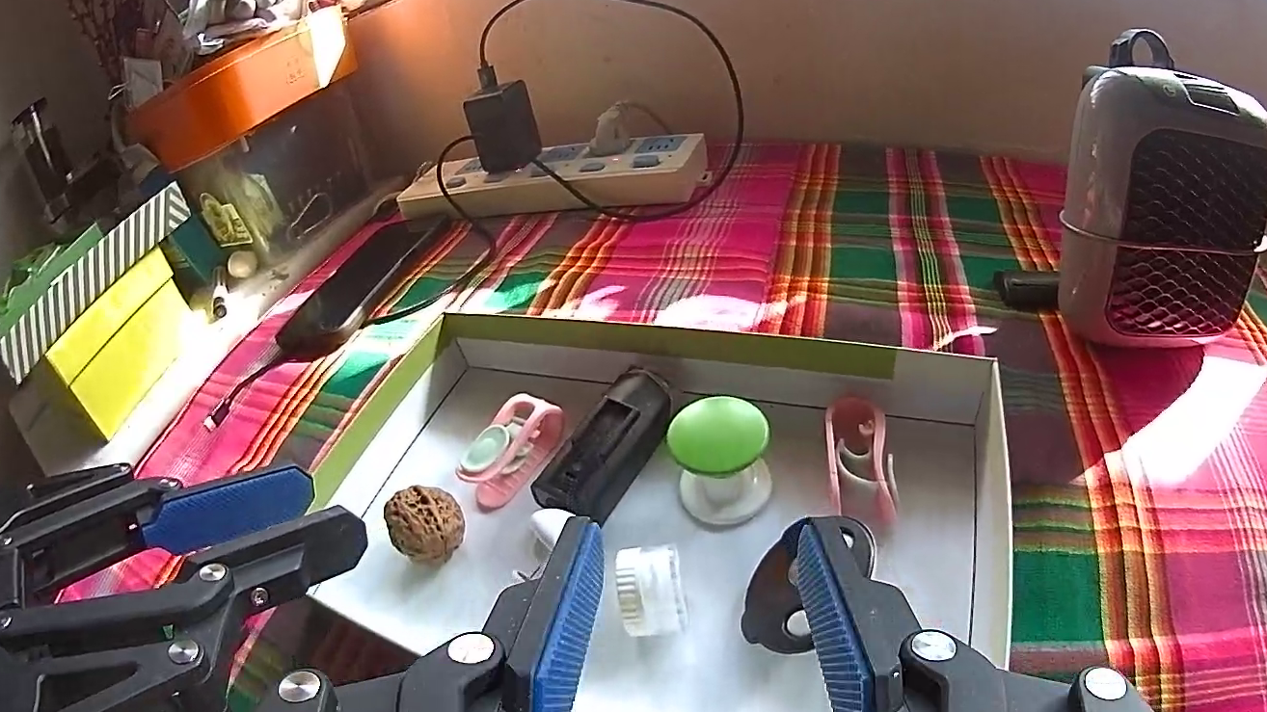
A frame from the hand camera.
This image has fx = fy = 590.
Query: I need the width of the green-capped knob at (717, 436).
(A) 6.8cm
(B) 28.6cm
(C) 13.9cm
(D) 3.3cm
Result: (D) 3.3cm
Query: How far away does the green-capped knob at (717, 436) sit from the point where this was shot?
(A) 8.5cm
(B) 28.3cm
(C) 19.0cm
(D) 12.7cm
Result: (C) 19.0cm
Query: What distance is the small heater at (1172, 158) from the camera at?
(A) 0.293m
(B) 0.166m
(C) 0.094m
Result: (B) 0.166m
